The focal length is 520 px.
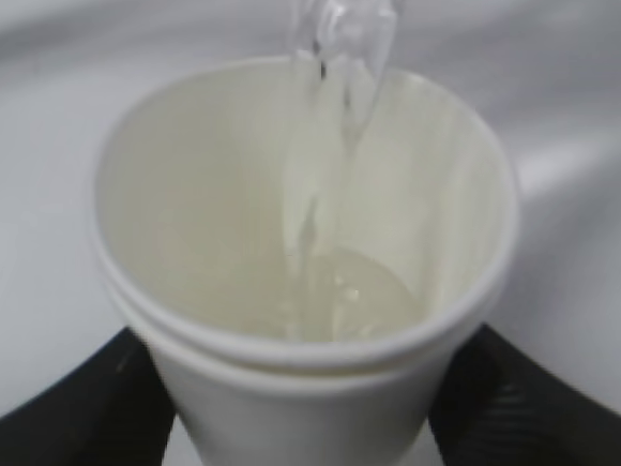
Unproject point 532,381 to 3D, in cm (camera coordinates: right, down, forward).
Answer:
(3.4, 2.3, 8.3)

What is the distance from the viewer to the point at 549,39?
30.1 centimetres

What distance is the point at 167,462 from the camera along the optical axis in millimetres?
173

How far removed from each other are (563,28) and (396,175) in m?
0.257

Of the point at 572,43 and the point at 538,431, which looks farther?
the point at 572,43

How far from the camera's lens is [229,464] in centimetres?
9.8

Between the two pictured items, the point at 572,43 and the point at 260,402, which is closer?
the point at 260,402

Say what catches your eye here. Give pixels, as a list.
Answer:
- cup (304, 283)

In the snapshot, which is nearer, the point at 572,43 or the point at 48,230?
the point at 48,230

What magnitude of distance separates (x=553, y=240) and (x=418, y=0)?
21.2cm

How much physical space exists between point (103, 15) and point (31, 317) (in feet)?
0.851

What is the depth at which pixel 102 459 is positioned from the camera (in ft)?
0.243

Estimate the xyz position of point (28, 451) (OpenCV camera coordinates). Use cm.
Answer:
(-3.4, 2.6, 6.5)

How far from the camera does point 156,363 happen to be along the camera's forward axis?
3.85 inches

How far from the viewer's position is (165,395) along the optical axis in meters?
0.105

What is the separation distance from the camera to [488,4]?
0.333 m

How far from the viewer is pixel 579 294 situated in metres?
0.193

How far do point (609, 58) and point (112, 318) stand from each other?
28.0 cm
